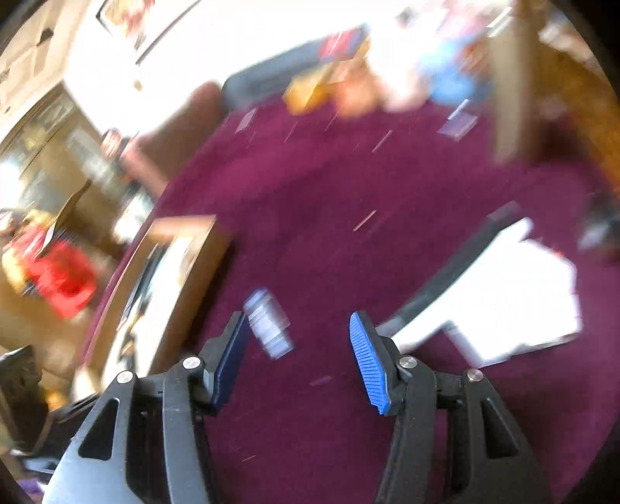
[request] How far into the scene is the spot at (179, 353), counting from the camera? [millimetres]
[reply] Its depth is about 220 millimetres.
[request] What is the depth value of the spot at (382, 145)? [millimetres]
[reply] 267 millimetres or so.
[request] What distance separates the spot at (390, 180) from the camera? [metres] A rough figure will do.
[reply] Around 0.23 metres.
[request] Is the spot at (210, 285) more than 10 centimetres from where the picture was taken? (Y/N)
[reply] Y
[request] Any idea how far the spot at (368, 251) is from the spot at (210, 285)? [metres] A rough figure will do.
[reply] Straight line: 0.18 metres.
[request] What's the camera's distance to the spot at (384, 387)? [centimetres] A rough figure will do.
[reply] Roughly 7 centimetres from the viewpoint.
